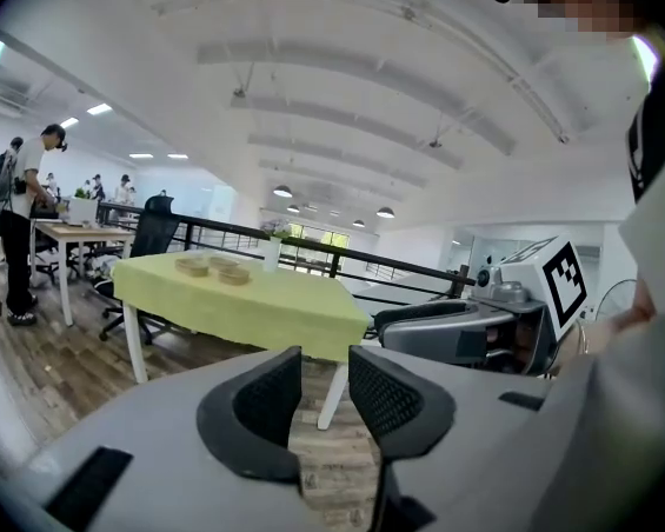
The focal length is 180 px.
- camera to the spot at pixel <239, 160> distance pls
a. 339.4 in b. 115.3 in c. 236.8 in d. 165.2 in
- d.
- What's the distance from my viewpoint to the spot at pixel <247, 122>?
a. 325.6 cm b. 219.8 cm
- a.
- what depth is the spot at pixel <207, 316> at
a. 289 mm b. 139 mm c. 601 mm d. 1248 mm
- c.
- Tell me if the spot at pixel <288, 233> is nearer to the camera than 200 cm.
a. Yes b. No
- a.
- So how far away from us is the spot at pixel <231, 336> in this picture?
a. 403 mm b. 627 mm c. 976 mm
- b.
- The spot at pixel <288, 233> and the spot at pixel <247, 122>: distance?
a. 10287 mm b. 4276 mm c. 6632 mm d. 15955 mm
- b.
